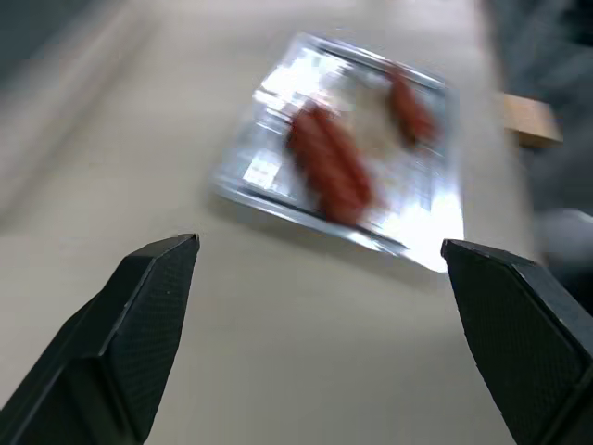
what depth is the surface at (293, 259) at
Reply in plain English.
The surface at (293, 259) sits 19.8 centimeters from the camera.
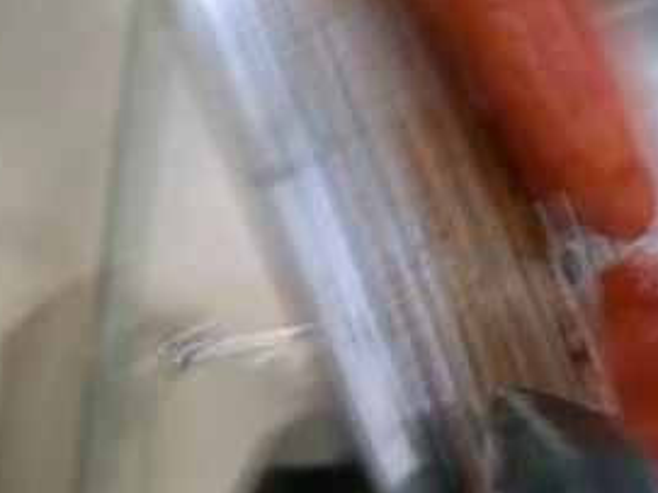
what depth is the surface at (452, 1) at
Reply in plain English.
The surface at (452, 1) sits 11.4 centimeters from the camera.
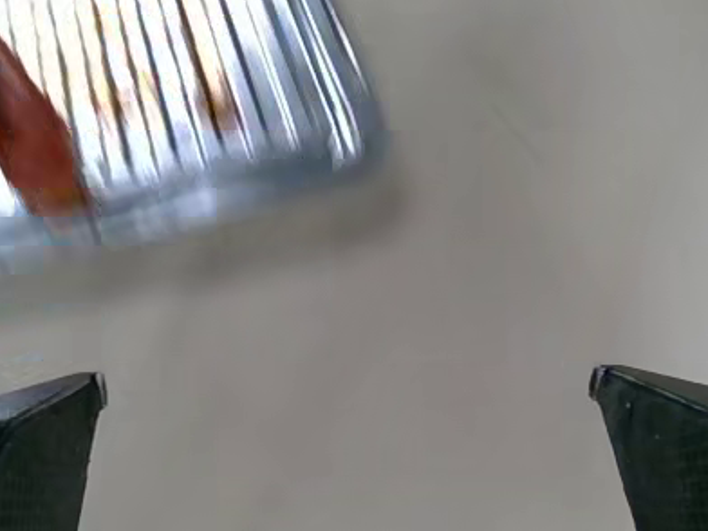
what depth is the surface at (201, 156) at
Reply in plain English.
The surface at (201, 156) sits 21.3 centimeters from the camera.
